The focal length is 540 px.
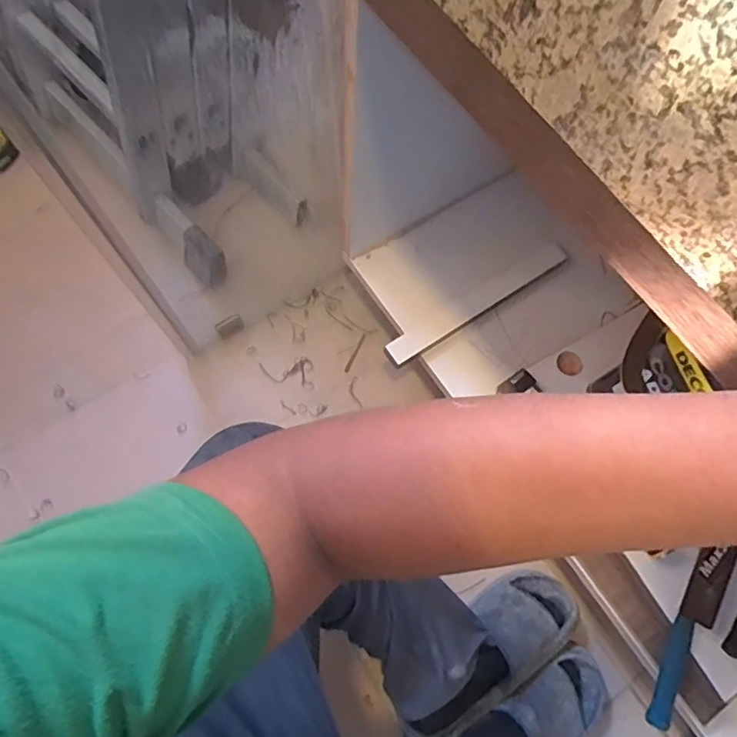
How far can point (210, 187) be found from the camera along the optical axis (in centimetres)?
102.1

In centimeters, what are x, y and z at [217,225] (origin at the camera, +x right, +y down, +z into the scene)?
(-29.0, -27.4, 102.8)

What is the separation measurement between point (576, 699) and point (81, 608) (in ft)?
2.417

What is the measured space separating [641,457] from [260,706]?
0.375 m

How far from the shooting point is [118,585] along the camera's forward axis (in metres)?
0.211

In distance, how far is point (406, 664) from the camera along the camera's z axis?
630 millimetres

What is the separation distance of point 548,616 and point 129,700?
2.170 ft

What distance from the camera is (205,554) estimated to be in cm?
23.2

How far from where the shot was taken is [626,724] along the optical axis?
75.3 cm

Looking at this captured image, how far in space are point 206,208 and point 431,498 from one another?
0.907 meters

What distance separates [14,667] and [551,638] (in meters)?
0.701

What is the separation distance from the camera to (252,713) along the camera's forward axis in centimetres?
42.5

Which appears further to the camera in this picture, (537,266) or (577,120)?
(537,266)

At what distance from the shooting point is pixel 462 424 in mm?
247

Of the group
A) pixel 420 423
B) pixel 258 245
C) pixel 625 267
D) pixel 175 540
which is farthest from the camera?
pixel 258 245

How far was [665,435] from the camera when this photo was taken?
0.681 feet

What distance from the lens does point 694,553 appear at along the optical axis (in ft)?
2.050

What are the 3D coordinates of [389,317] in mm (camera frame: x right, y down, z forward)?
(31, -75, 782)

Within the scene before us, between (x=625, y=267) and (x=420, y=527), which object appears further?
(x=625, y=267)

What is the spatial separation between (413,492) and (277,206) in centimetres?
96.7

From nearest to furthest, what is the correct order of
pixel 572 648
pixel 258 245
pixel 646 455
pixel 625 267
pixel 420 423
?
pixel 646 455 → pixel 420 423 → pixel 625 267 → pixel 572 648 → pixel 258 245

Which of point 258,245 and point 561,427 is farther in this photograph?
point 258,245

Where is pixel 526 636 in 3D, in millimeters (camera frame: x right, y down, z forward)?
(206, 350, 699)
